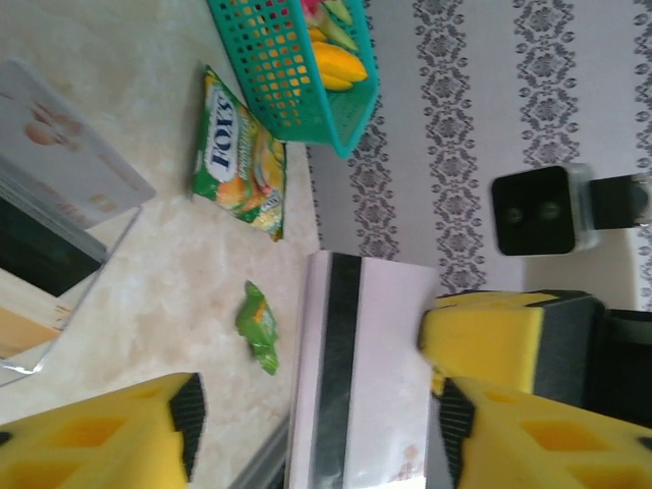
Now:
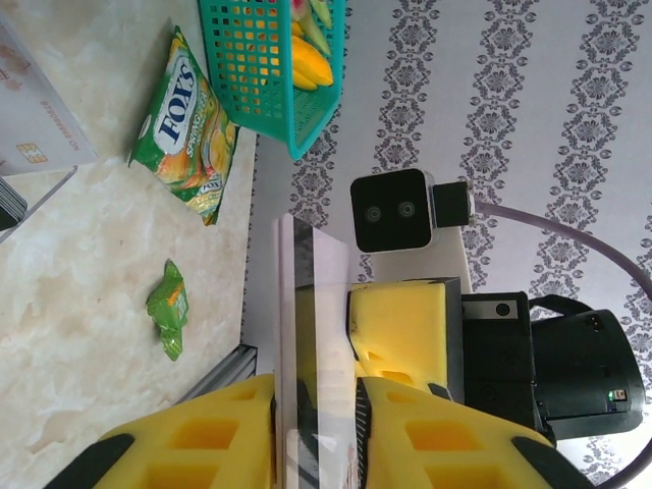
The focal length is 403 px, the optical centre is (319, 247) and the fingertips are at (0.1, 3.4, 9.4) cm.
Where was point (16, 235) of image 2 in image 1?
[110, 281]
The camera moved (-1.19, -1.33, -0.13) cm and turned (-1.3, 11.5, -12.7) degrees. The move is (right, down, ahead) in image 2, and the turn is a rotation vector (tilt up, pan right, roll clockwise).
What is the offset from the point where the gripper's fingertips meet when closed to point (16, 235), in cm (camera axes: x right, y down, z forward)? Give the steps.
Match in image 1: (110, 281)
Lens distortion: small, but the shift is too small to rely on once the turn is undone
Depth: about 24.9 cm
Right of the camera: about -19.0 cm
Down from the camera: about -0.8 cm
From the fingertips = (right, down, depth) - fingertips = (-19.0, -0.8, 24.9) - (0.1, 3.4, 9.4) = (-19.1, -4.2, 15.5) cm
Would the fingertips close on that exact spot? no
